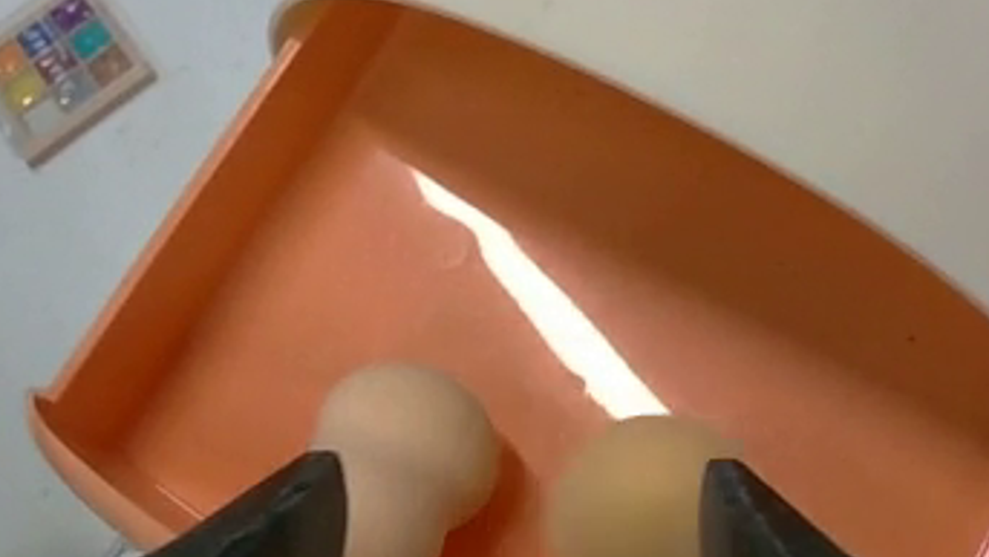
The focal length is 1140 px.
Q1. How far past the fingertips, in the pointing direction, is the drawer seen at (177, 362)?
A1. 8.3 cm

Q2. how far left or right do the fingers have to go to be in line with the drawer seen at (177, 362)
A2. 8.4 cm to the left

